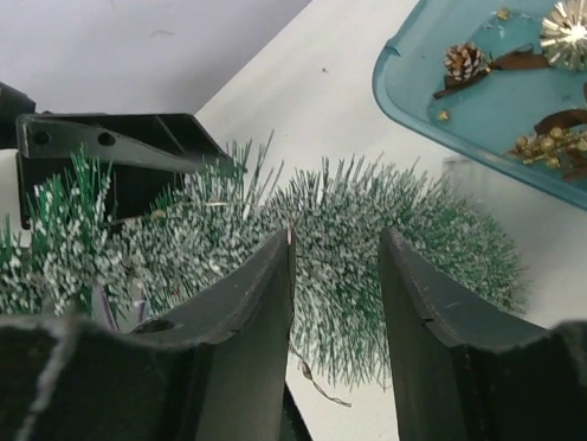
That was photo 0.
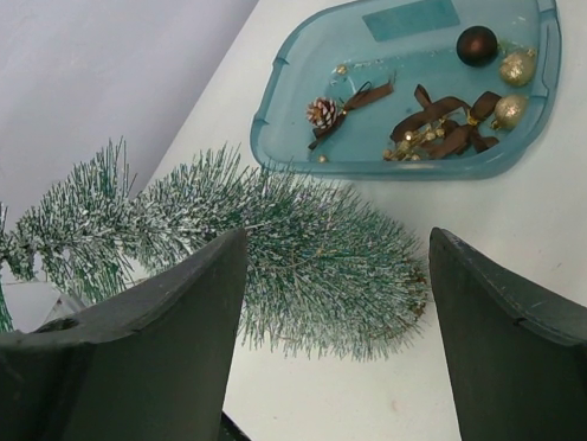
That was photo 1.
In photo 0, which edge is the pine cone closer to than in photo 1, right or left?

Right

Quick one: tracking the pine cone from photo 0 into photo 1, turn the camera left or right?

Left

